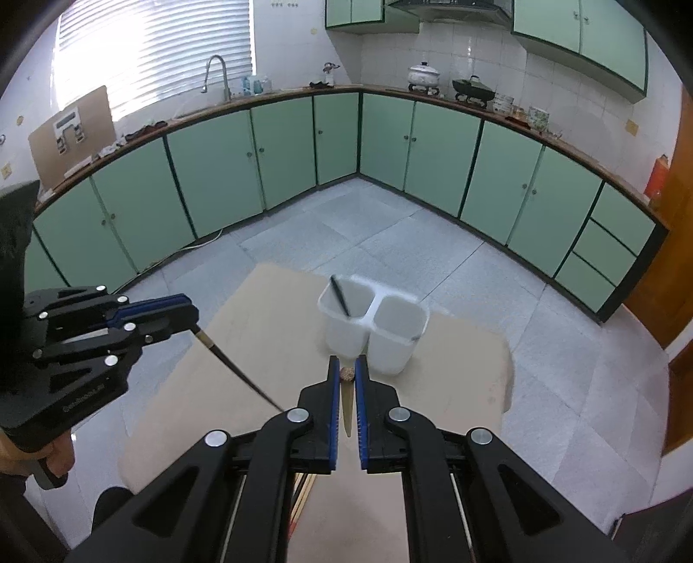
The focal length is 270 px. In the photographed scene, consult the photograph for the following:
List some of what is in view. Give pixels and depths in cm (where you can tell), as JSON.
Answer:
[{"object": "light wooden chopstick", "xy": [348, 411]}, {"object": "dark utensil", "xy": [340, 296], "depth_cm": 40.3}, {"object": "tan table", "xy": [269, 329], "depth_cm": 48.0}, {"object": "white two-compartment holder", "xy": [373, 329], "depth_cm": 34.2}]

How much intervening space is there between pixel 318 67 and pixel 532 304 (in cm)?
233.4

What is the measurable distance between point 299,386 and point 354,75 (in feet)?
8.72

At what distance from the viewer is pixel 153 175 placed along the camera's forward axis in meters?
0.99

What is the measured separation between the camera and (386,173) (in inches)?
72.03

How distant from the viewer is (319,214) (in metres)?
1.67

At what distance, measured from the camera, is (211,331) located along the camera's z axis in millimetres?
472

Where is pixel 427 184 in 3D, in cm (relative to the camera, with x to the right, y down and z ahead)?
(54.2, -74.3, 162.1)

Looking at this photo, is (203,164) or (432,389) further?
(203,164)

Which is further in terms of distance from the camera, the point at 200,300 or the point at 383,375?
the point at 200,300

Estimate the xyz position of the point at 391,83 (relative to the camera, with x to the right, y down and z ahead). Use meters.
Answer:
(0.400, -1.864, 1.777)

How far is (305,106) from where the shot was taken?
1.34 m

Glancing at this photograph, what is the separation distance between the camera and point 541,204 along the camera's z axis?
108.1cm

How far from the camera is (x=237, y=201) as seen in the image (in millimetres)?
1435

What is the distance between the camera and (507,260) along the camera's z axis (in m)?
1.41

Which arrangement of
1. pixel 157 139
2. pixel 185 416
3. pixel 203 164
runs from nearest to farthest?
pixel 185 416 < pixel 157 139 < pixel 203 164

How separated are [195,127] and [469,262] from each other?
1656 mm

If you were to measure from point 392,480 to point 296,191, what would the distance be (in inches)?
69.25
